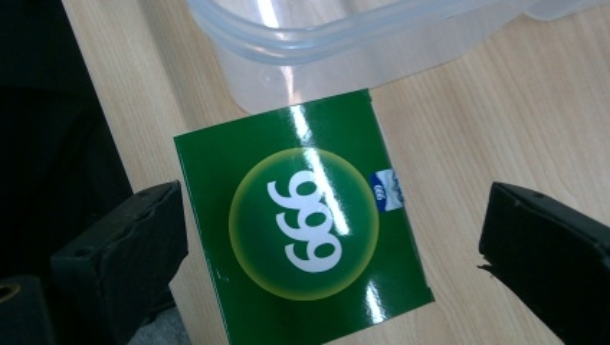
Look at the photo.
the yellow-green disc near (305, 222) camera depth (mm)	113
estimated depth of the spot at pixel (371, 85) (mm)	204
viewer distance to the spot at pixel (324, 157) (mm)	116
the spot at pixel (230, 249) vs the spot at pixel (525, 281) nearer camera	spot at pixel (525, 281)
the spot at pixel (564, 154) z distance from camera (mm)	219
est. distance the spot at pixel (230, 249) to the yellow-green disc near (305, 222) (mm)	28
